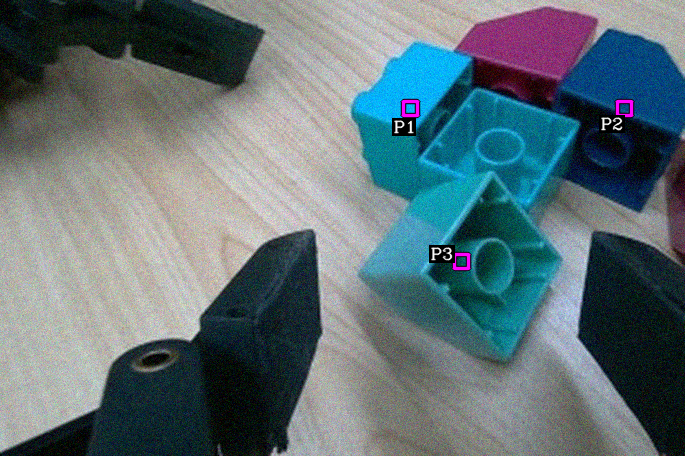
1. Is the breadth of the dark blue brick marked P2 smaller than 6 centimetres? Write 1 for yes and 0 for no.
1
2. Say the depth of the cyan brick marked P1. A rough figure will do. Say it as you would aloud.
thirteen centimetres
